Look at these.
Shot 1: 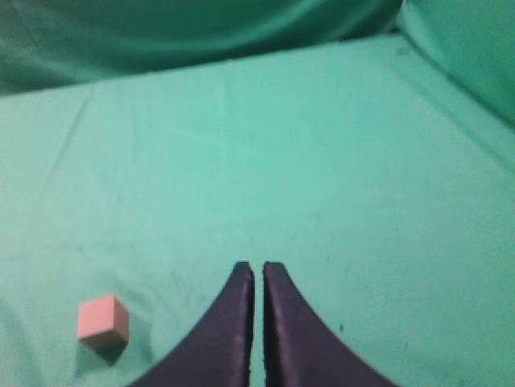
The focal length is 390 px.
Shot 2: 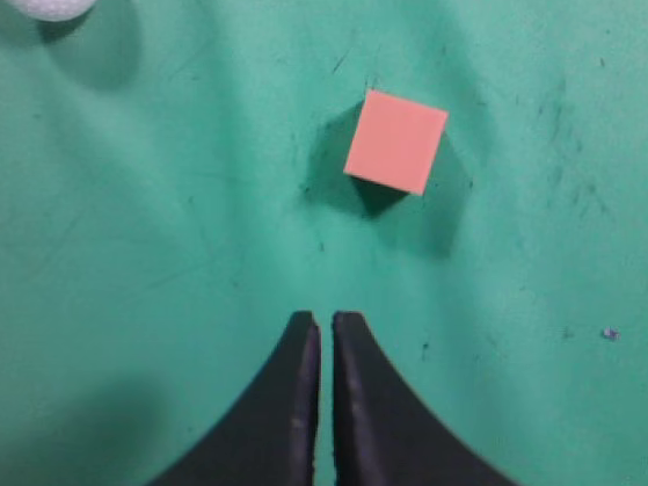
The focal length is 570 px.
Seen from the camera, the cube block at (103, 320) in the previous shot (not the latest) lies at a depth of 32cm.
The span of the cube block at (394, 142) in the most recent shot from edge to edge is 3cm.
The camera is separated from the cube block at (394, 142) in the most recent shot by 21cm.
